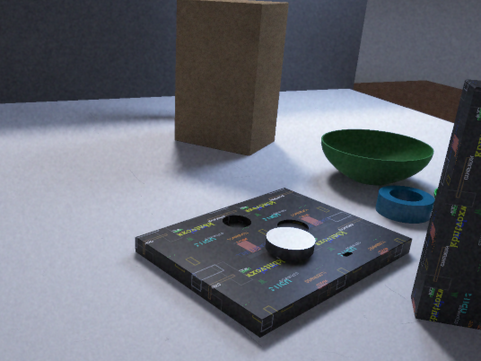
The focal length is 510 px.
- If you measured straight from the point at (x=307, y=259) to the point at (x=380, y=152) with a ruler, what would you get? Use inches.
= 12
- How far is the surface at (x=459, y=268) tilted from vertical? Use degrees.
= 0
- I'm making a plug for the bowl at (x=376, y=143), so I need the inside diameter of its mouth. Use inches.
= 5
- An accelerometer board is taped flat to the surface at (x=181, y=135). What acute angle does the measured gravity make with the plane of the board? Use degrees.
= 0
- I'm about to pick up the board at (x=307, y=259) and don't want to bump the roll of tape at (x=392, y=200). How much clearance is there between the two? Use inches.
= 2
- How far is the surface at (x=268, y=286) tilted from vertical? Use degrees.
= 90
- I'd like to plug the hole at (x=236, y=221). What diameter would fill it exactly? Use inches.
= 1
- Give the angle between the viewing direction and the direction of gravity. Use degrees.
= 69
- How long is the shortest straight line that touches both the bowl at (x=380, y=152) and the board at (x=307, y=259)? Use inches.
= 3
